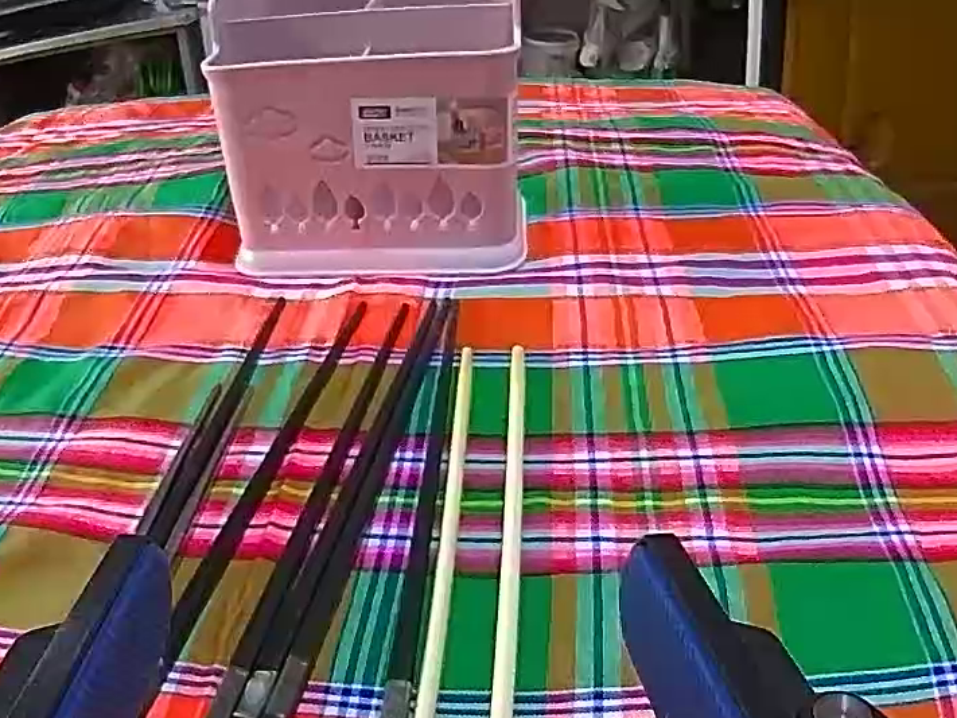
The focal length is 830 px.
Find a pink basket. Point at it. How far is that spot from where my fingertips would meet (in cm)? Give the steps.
Where the fingertips would meet: at (395, 568), depth ~ 12.9 cm
Pink basket: at (361, 89), depth ~ 35.9 cm
Forward = object depth - fingertip depth = 35.9 - 12.9 = 23.0 cm
Right of the fingertips ~ -1.3 cm
Down from the fingertips ~ -14.8 cm
Total distance = sqrt(forward**2 + right**2 + down**2) = sqrt(23.0**2 + (-1.3)**2 + (-14.8)**2) = 27.4 cm
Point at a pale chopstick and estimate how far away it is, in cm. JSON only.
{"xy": [458, 447], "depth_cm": 28.5}
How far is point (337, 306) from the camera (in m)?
0.376
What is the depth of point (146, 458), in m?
0.300
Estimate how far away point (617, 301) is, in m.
0.360
